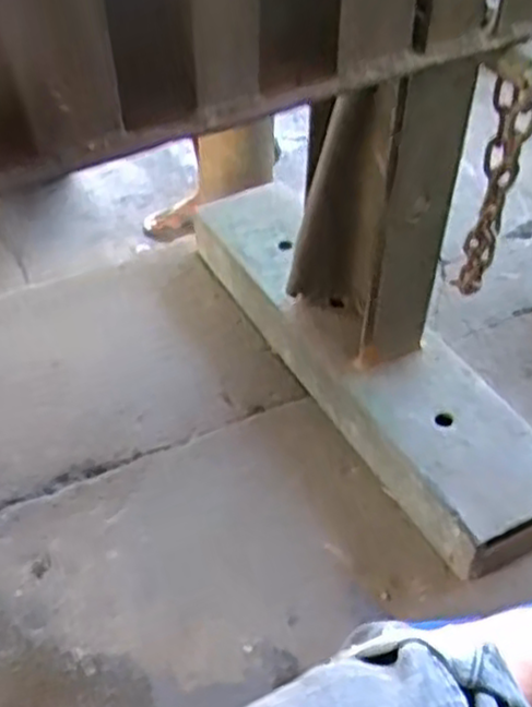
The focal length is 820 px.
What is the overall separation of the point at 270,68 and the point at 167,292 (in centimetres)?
55.3

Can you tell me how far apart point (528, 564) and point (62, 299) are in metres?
0.618

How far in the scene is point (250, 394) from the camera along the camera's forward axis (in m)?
0.924

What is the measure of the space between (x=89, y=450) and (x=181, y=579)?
18.4cm

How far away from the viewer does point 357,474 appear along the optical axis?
828 mm

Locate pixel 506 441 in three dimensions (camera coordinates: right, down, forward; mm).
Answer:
(222, 83, 774)

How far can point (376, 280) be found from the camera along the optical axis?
0.801 meters

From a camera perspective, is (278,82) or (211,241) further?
(211,241)

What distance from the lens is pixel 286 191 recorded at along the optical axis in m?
1.081

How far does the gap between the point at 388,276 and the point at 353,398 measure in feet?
0.423

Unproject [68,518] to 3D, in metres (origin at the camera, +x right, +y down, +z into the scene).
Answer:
(-0.195, 0.163, 0.783)

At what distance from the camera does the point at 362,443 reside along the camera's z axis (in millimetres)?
852

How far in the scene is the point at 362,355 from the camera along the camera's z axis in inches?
33.31

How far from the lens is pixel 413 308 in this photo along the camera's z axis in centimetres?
81.7

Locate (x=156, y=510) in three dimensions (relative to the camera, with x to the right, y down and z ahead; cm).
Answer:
(-10.8, 15.6, 79.6)

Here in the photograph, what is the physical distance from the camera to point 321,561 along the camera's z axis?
76.4 centimetres

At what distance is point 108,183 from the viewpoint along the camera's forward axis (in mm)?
2780

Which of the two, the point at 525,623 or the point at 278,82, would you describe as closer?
the point at 278,82

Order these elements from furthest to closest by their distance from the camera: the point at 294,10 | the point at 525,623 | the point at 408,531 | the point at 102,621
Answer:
the point at 408,531, the point at 102,621, the point at 525,623, the point at 294,10

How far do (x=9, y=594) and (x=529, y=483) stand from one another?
482 millimetres

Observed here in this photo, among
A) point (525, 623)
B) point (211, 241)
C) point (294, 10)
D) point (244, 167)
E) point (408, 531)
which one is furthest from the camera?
point (244, 167)

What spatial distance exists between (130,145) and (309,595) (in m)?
0.444

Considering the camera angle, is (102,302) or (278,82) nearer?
(278,82)
